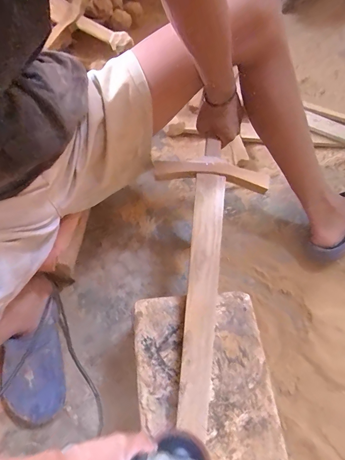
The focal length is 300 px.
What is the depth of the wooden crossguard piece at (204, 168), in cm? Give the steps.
Opposite edges: (153, 164), (269, 179)
Actual size ≈ 23.7 cm
Apparent size = √((269 − 153)² + (179 − 164)²) = 117 px
Depth = focal length × actual size / apparent size = 300 × 23.7 / 117 = 60.8 cm
